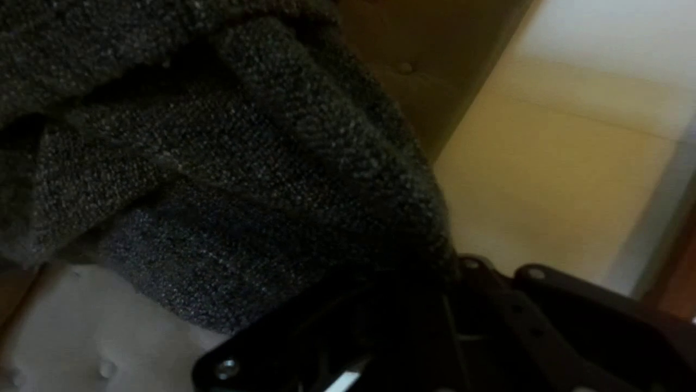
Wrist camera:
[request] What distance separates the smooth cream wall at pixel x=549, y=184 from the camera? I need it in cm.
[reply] Roughly 51 cm.
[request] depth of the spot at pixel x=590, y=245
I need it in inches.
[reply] The depth is 19 in.
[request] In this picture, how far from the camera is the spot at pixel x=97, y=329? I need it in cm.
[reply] Depth: 53 cm.
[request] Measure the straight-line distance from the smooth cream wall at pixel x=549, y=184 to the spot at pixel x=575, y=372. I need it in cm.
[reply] It comes to 49 cm.
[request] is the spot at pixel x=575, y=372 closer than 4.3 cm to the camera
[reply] nope
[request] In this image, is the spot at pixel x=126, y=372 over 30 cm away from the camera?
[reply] yep
